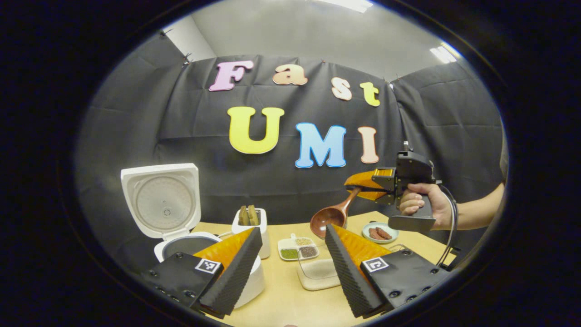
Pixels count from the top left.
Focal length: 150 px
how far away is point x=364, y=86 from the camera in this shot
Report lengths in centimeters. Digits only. 92.4
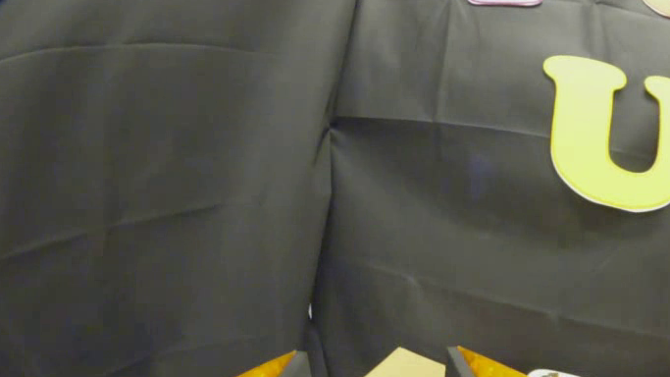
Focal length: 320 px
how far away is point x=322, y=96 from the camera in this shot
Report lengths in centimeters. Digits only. 62.4
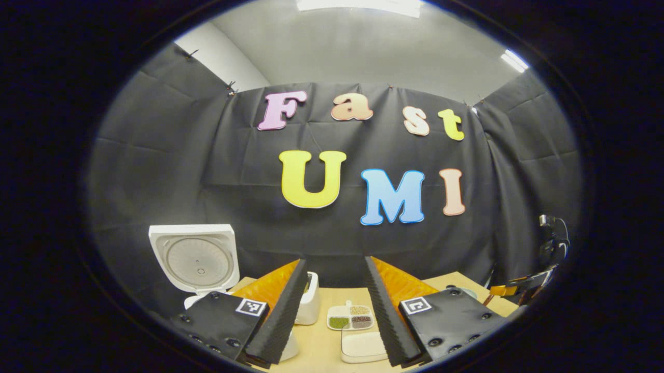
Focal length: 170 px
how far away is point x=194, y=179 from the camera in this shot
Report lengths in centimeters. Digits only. 69.9
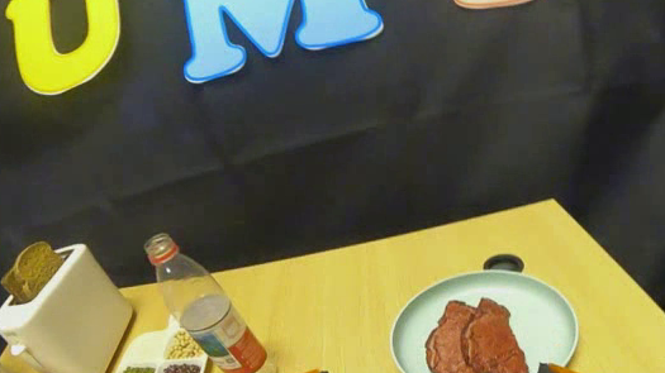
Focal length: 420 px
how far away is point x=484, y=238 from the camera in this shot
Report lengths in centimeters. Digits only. 58.5
